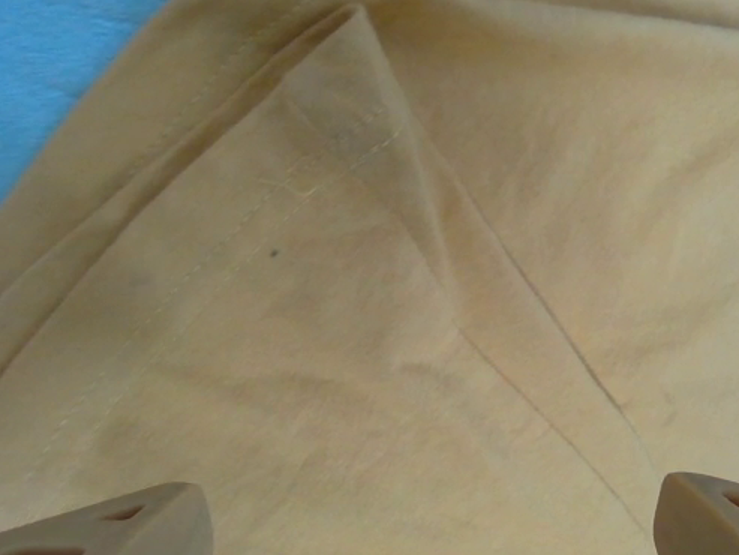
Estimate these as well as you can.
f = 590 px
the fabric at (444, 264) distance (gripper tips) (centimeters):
7.5
